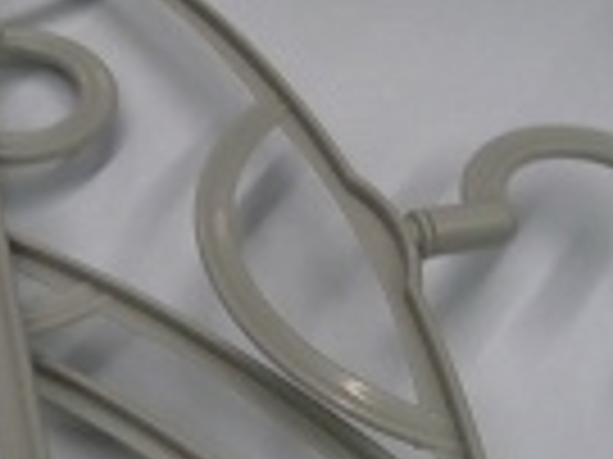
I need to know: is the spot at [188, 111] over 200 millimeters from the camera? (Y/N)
Y.
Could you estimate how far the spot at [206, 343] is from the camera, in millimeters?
256
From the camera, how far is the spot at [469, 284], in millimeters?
286
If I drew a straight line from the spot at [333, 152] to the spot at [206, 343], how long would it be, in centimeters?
7.8
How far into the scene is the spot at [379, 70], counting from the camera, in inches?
13.3
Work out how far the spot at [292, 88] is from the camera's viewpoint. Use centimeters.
32.7
